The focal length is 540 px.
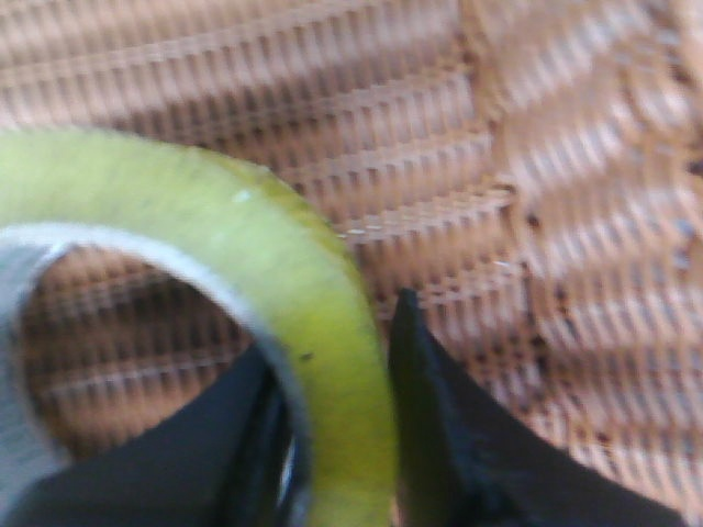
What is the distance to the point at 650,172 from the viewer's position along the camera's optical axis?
12.0 centimetres

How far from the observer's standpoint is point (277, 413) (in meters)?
0.096

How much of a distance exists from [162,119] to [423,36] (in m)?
0.081

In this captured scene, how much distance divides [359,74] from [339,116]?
0.014 meters

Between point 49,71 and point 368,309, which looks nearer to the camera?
point 368,309

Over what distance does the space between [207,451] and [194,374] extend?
0.299 feet

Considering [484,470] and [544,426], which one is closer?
[484,470]

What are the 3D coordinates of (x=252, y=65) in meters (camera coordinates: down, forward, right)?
(-0.051, 0.160, -0.030)

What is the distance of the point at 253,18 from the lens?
0.527 ft

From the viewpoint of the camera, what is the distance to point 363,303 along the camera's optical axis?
9.8 cm

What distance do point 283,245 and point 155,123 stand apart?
8.9cm

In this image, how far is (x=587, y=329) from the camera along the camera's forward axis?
14.3 cm

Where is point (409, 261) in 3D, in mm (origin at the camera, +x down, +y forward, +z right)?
(7, 157, 17)

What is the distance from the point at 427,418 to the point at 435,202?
0.081 meters

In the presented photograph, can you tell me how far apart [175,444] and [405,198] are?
0.340 ft

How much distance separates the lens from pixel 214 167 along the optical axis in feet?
0.294

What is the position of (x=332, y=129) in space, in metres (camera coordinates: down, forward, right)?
(-0.033, 0.159, -0.006)

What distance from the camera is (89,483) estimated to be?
6.1cm

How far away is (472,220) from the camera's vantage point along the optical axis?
0.519 feet

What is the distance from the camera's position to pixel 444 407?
8.3 centimetres

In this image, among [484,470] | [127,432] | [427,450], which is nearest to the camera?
[484,470]

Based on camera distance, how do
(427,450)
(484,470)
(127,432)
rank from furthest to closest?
(127,432), (427,450), (484,470)

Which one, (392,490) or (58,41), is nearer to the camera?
(392,490)
